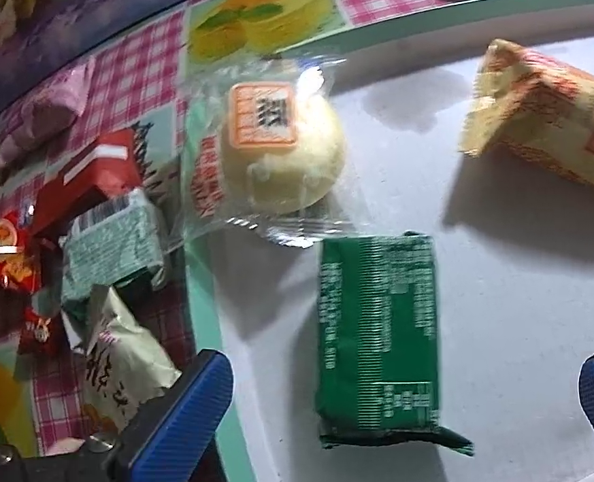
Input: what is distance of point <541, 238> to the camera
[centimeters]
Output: 15.2 centimeters
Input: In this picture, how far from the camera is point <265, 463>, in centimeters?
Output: 15.1 centimeters
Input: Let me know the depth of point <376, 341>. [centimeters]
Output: 13.2 centimeters
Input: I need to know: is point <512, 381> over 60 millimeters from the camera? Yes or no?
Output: yes
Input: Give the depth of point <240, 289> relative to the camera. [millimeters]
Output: 186 millimeters
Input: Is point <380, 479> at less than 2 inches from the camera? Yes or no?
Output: no
